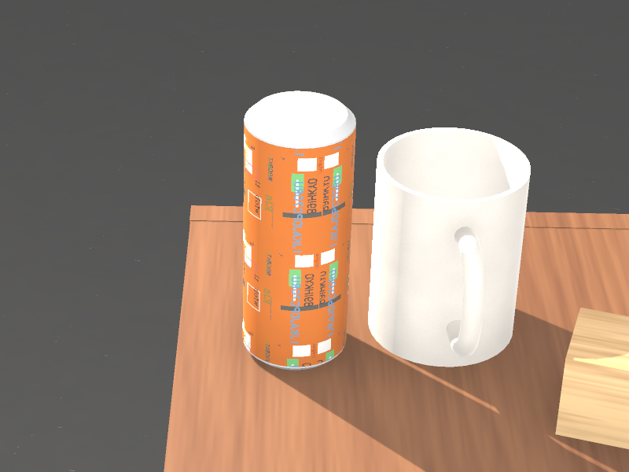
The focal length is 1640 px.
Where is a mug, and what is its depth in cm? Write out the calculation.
Pixel: (446, 245)
Endpoints: (441, 366), (455, 128)
Span in pixels = √((455 − 441)² + (366 − 128)²) = 238 px
True span ≈ 12.2 cm
Distance = focal length × true span ÷ span in pixels = 1640 × 12.2 ÷ 238 = 84.1 cm
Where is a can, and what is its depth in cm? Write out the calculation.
Pixel: (297, 228)
Endpoints: (298, 370), (300, 91)
Span in pixels = √((300 − 298)² + (370 − 91)²) = 279 px
True span ≈ 14.0 cm
Distance = focal length × true span ÷ span in pixels = 1640 × 14.0 ÷ 279 = 82.3 cm
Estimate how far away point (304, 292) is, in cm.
79.8
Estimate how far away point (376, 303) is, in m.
0.842
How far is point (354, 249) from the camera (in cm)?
92.6
